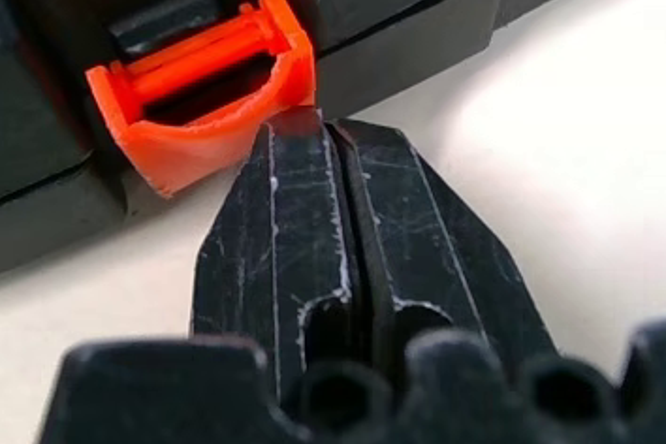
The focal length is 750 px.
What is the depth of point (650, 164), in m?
0.117
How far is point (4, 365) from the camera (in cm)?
12.1
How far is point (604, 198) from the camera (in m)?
0.115
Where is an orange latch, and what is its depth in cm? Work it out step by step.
Location: (172, 153)
Opposite edges: (114, 140), (309, 42)
Apparent size = sqrt((309 - 114)^2 + (140 - 42)^2) = 218 px
Physical size: about 2.8 cm
Distance = focal length * physical size / apparent size = 750 * 2.8 / 218 = 9.6 cm
